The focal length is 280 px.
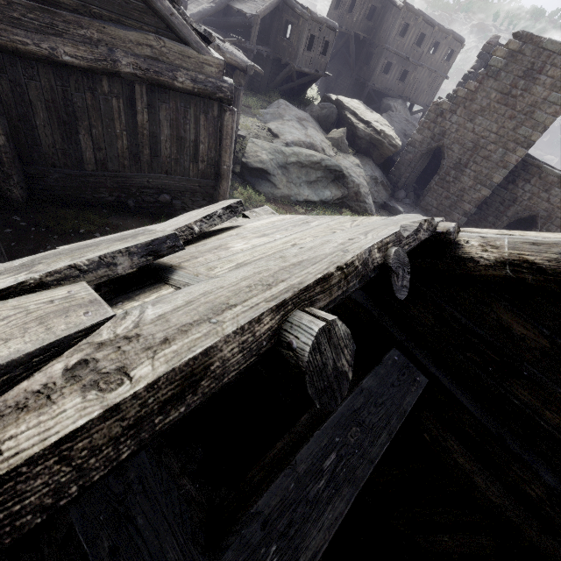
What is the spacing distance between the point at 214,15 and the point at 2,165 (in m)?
25.8

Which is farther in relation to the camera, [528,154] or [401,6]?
[401,6]

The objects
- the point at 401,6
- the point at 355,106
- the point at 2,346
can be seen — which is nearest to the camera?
the point at 2,346

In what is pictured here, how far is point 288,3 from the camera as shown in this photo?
61.1 ft

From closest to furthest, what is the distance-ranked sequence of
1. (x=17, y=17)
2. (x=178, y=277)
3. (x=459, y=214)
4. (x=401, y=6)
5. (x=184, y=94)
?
(x=178, y=277) → (x=17, y=17) → (x=184, y=94) → (x=459, y=214) → (x=401, y=6)

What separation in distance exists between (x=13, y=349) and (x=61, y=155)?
300 inches

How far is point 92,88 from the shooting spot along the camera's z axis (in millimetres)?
5852

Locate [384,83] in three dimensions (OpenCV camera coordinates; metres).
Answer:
(9.93, -18.82, 26.83)

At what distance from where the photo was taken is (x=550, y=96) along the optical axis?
14.2 metres

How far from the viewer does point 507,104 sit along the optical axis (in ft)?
50.3

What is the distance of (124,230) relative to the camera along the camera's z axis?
291 inches

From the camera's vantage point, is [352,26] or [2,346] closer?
[2,346]

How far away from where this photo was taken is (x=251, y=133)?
14.5 metres

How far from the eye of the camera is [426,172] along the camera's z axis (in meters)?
23.6

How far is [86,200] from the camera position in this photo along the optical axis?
23.3 ft

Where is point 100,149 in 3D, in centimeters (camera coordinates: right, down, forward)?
(-425, -309, 661)

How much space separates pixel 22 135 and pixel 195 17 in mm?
17390

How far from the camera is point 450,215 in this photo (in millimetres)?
18875

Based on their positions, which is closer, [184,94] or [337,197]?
[184,94]

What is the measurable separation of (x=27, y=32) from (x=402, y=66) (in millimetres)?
30986

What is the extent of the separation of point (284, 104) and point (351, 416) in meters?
20.3

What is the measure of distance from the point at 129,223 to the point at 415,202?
19.5 m

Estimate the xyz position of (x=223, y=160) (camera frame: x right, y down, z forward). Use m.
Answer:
(-1.62, -3.37, 7.91)
